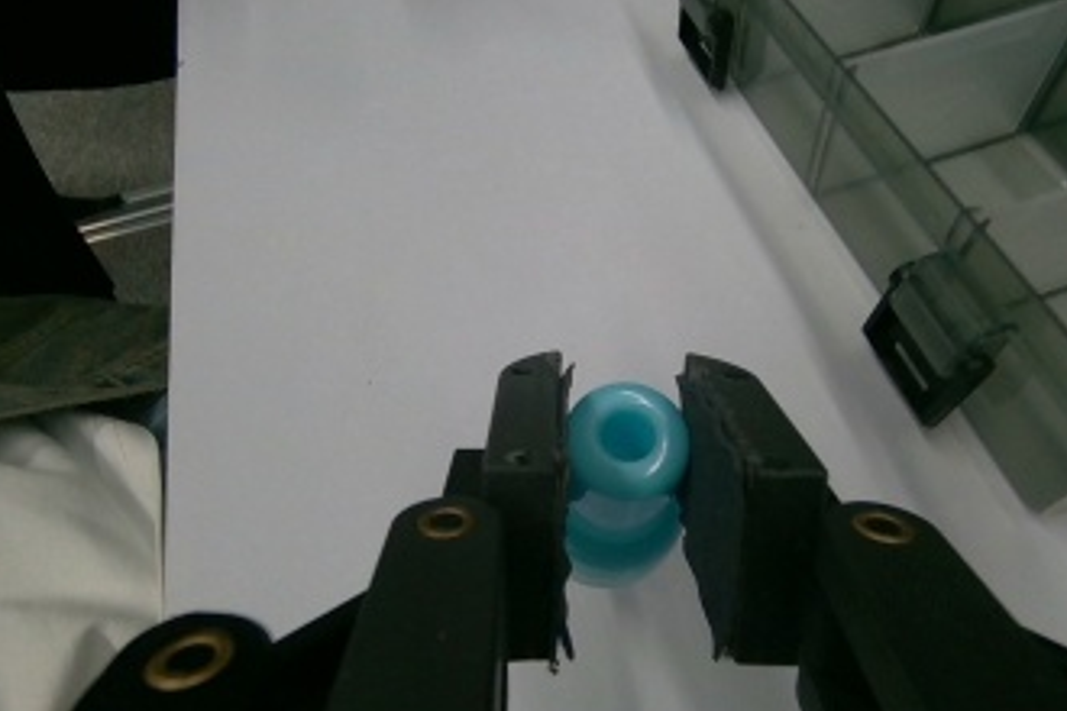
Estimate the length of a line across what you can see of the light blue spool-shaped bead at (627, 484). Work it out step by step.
Physical span ≈ 2.8 cm
Edge pixels: (624, 584), (630, 386)
Span in pixels = √((630 - 624)² + (584 - 386)²) = 198 px
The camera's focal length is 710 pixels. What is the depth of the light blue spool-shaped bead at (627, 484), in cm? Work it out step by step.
Distance = focal length · physical span / span in pixels = 710 · 2.8 / 198 = 10.0 cm
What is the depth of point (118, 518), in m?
0.25
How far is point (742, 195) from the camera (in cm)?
19.4
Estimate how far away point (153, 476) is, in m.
0.27
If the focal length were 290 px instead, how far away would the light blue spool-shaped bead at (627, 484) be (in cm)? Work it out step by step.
Distance = focal length · physical span / span in pixels = 290 · 2.8 / 198 = 4.1 cm
